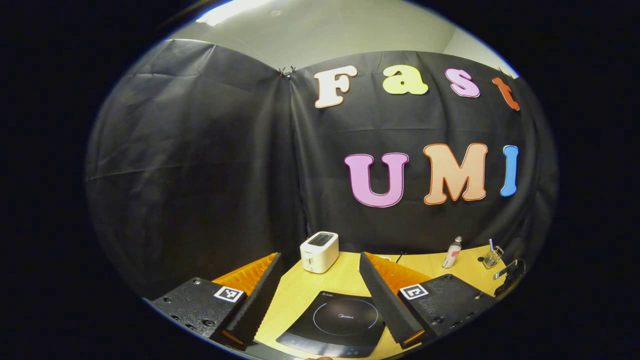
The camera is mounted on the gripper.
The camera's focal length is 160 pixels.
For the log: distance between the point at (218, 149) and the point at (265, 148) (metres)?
0.267 m.
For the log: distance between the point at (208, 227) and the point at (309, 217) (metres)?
0.592 m.
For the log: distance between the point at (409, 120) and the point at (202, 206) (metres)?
0.961 m.
